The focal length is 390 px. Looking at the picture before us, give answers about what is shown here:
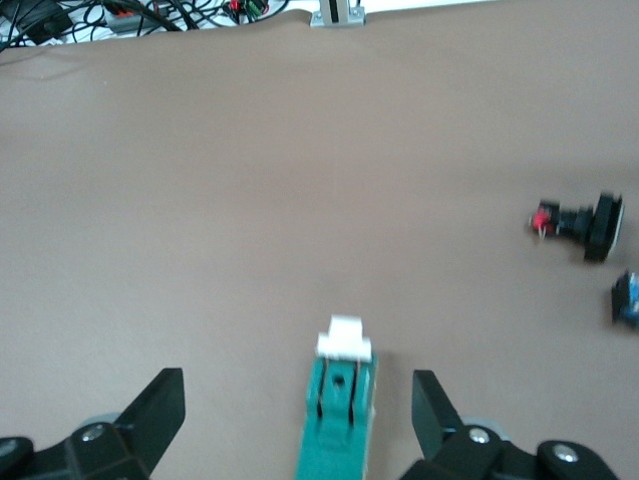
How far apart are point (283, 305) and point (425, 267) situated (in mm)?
133

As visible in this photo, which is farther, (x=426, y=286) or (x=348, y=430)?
(x=426, y=286)

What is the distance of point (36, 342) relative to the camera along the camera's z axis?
0.373 m

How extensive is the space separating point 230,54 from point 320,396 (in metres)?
0.523

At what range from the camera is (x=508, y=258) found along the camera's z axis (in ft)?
1.115

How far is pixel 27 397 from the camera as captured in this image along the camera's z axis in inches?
13.56

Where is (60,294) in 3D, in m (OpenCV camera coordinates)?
(-0.268, 0.057, 0.400)

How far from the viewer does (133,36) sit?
0.670 metres

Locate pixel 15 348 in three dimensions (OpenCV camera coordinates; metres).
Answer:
(-0.294, 0.105, 0.374)

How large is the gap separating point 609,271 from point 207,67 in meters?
0.562

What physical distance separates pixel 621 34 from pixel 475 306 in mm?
412

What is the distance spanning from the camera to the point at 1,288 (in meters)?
0.417

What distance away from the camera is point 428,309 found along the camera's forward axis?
32.7 cm

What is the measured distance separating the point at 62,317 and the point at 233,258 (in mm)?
179

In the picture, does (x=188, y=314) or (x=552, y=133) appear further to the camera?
(x=552, y=133)

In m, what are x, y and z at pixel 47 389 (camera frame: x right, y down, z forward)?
(-0.244, 0.134, 0.345)

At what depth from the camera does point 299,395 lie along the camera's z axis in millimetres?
308

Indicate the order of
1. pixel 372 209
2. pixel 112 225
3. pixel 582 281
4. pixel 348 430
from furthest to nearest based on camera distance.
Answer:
pixel 112 225
pixel 372 209
pixel 582 281
pixel 348 430

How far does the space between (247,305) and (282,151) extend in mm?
194

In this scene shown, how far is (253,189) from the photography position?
17.09 inches

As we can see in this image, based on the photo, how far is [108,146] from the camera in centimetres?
51.9

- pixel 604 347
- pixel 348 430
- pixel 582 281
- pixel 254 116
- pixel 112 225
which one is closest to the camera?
pixel 348 430
